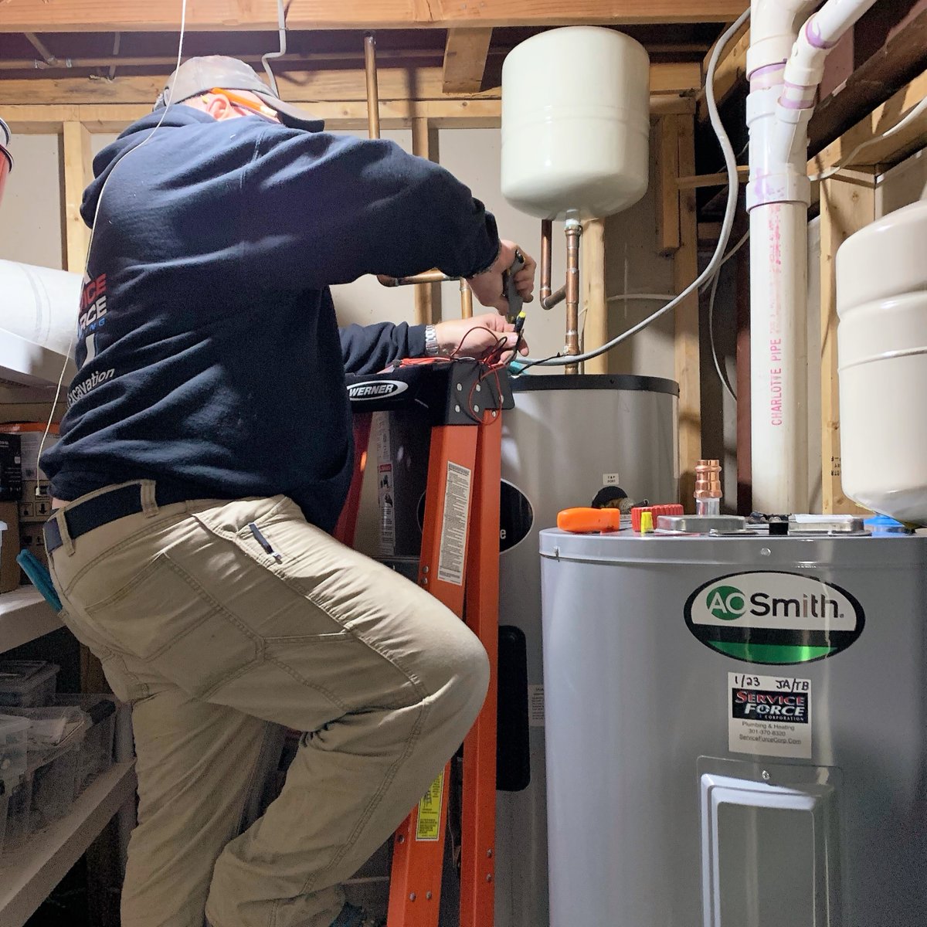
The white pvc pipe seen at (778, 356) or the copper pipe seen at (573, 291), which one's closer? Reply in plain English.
Of the copper pipe seen at (573, 291) and the white pvc pipe seen at (778, 356), the shallower in depth is the white pvc pipe.
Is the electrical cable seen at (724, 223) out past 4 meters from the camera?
No
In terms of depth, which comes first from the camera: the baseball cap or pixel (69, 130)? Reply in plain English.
In the comparison between the baseball cap and pixel (69, 130), the closer to the camera is the baseball cap.
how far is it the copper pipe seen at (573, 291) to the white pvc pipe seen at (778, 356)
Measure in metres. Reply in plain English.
The segment joining the copper pipe seen at (573, 291) and the white pvc pipe seen at (778, 356) has a length of 0.57 meters.
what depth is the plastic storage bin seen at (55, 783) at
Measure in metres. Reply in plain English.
Measured from the camera, the plastic storage bin seen at (55, 783) is 1.90 meters away.
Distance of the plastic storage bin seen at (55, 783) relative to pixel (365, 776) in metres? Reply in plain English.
As the crow flies, pixel (365, 776) to the plastic storage bin seen at (55, 783) is 0.74 meters.
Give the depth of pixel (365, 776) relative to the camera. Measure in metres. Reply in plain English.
Seen from the camera, pixel (365, 776) lies at a depth of 1.49 meters.
